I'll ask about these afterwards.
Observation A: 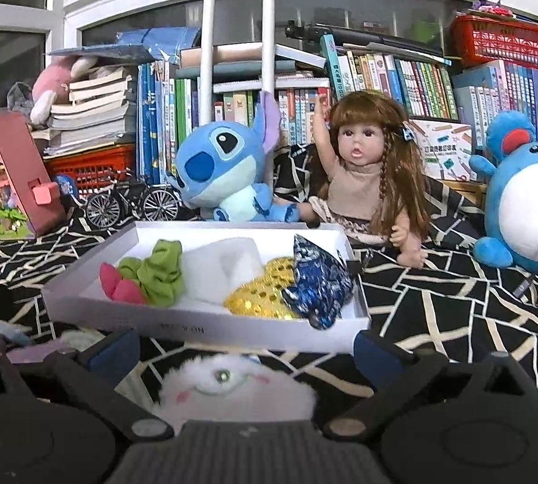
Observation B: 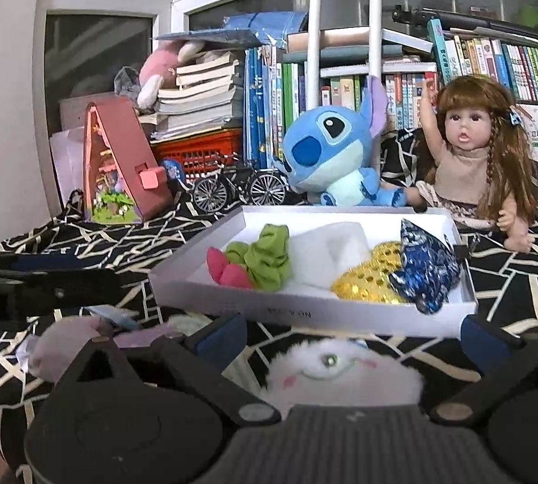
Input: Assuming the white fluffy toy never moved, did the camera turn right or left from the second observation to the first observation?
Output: Right
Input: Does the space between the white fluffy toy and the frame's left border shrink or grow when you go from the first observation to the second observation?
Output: Grow
